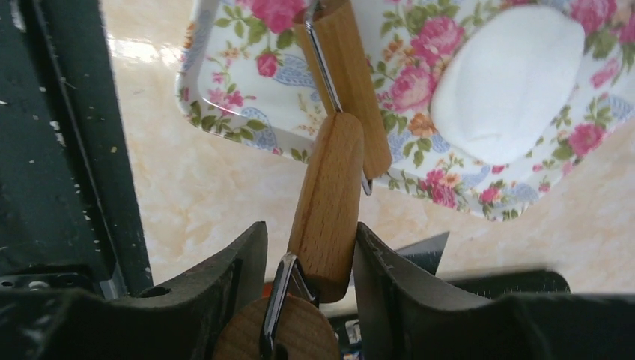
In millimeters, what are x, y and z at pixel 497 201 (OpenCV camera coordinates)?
(162, 17, 290)

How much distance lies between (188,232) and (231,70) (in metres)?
0.139

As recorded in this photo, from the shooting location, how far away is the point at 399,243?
1.034 ft

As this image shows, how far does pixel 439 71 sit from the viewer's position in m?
0.203

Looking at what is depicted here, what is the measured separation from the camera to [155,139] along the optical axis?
8.08 inches

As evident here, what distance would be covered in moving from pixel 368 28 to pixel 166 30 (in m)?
0.109

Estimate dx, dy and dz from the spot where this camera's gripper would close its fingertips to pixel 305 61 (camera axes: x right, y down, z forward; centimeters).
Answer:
(-0.3, -9.0, 3.8)

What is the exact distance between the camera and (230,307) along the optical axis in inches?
2.79

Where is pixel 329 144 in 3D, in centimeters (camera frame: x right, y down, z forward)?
(0.5, -1.8, 15.1)

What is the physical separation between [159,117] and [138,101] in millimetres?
14

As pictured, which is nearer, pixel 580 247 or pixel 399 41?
pixel 399 41

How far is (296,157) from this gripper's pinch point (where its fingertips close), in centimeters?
8.2

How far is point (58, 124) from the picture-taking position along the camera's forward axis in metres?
0.189

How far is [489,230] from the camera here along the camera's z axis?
12.85 inches

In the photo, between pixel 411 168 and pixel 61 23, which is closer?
pixel 61 23

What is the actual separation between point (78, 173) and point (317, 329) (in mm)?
210

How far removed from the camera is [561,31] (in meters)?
0.193

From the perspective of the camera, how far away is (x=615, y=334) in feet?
0.104

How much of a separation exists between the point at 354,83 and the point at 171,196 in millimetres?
155

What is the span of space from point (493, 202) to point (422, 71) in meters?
0.156

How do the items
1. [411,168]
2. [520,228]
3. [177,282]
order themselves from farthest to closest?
[520,228], [411,168], [177,282]

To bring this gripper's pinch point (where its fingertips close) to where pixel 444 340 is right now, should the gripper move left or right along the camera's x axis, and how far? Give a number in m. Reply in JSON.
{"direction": "right", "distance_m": 0.022}

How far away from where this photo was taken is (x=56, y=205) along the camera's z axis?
22.2cm

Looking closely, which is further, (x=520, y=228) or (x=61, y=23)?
(x=520, y=228)

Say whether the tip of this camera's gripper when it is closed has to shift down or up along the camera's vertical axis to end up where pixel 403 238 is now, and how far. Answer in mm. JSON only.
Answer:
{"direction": "down", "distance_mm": 34}

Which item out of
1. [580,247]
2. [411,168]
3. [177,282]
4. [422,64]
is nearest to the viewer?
[177,282]

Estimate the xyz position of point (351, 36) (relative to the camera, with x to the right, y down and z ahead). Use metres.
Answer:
(0.016, -0.071, 0.157)
